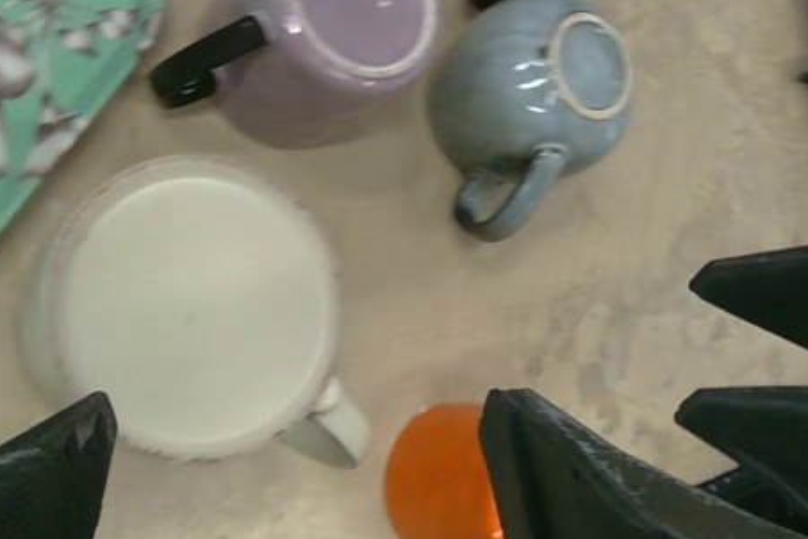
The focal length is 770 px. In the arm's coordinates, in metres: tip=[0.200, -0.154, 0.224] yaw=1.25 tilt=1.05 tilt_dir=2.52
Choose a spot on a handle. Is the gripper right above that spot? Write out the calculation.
Handle: at (184, 81)
Spot straight below the gripper: (172, 398)
Gap right in the picture ≈ 0.014 m
Gap up in the picture ≈ 0.128 m
Picture right, in the arm's axes = (cos(yaw), sin(yaw)) = (cos(1.25), sin(1.25)) = (0.315, 0.949)
Picture up, in the arm's axes = (-sin(yaw), cos(yaw)) = (-0.949, 0.315)
Move = gap right · picture right + gap up · picture up = 0.014 · (0.315, 0.949) + 0.128 · (-0.949, 0.315) = (-0.117, 0.054) m
New position = tip + move = (0.200, -0.154) + (-0.117, 0.054) = (0.083, -0.100) m
Length of the move = √((-0.117)² + 0.054²) = 0.129 m
Lined up (within 0.02 m)? 0.129 ≥ 0.02, so no
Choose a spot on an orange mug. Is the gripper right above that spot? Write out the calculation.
Orange mug: at (441, 505)
Spot straight below the gripper: (172, 398)
Gap right in the picture ≈ 0.144 m
Gap up in the picture ≈ -0.050 m
Picture right, in the arm's axes = (cos(yaw), sin(yaw)) = (cos(1.25), sin(1.25)) = (0.315, 0.949)
Picture up, in the arm's axes = (-sin(yaw), cos(yaw)) = (-0.949, 0.315)
Move = gap right · picture right + gap up · picture up = 0.144 · (0.315, 0.949) + (-0.050) · (-0.949, 0.315) = (0.093, 0.121) m
New position = tip + move = (0.200, -0.154) + (0.093, 0.121) = (0.293, -0.033) m
Length of the move = √(0.093² + 0.121²) = 0.153 m
Lined up (within 0.02 m)? 0.153 ≥ 0.02, so no
